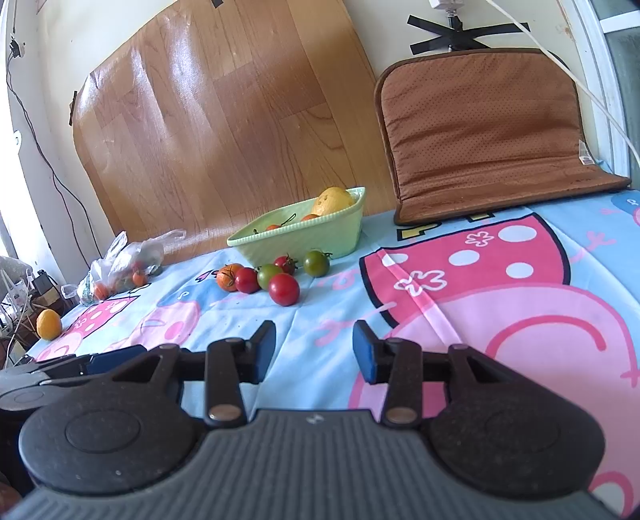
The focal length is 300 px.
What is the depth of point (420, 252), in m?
0.280
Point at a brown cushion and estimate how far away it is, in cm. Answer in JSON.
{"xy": [483, 131], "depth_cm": 38.7}
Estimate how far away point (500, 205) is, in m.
0.293
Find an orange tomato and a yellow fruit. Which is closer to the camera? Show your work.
Orange tomato: at (225, 277), depth ≈ 33.6 cm
Yellow fruit: at (334, 199), depth ≈ 40.2 cm
Comparison: 33.6 < 40.2
Answer: orange tomato
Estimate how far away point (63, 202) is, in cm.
66.1
